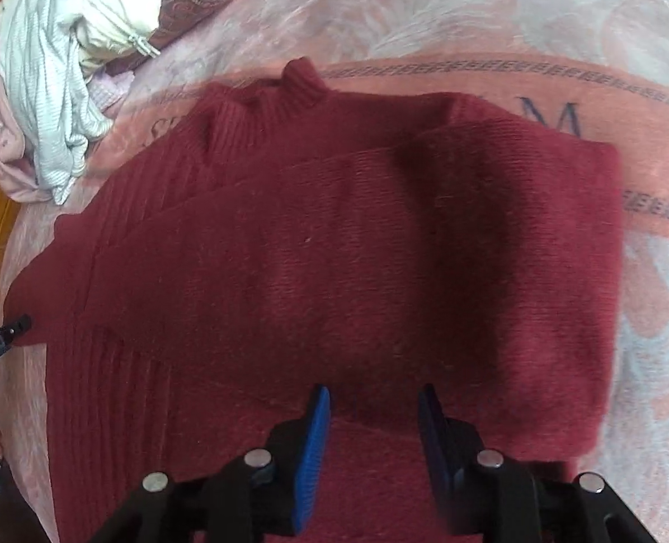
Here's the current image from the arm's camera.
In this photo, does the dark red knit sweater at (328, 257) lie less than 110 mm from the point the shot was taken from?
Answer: no
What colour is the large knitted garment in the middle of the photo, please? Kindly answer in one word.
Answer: Red
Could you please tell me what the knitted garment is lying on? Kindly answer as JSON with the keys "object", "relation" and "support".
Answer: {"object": "knitted garment", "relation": "on", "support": "patterned fabric"}
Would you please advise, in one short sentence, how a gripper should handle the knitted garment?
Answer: Please pinch a folded edge gently and lift slowly, so the knit doesn't snag or stretch.
